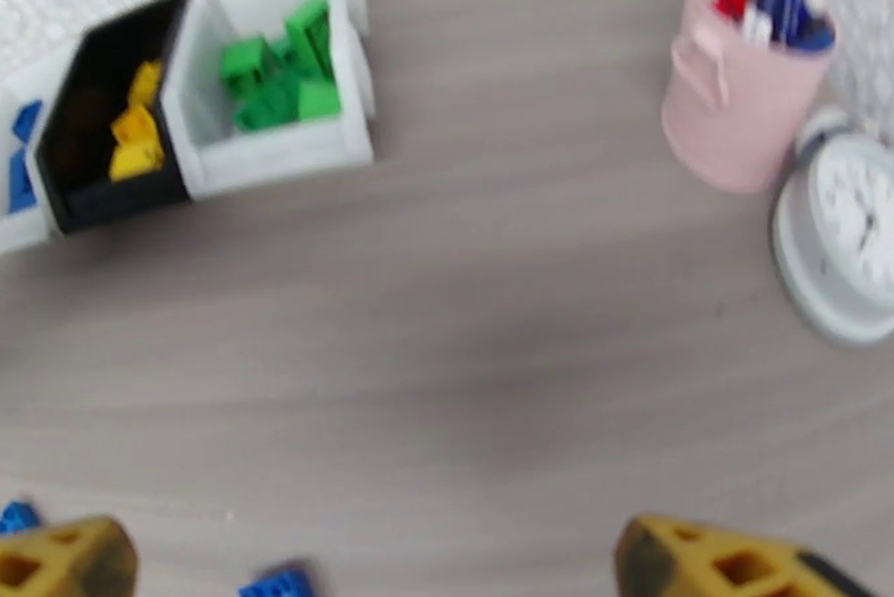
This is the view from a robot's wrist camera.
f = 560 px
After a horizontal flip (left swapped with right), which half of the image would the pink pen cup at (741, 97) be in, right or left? left
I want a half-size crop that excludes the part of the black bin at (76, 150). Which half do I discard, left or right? left
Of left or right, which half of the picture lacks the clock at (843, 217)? left
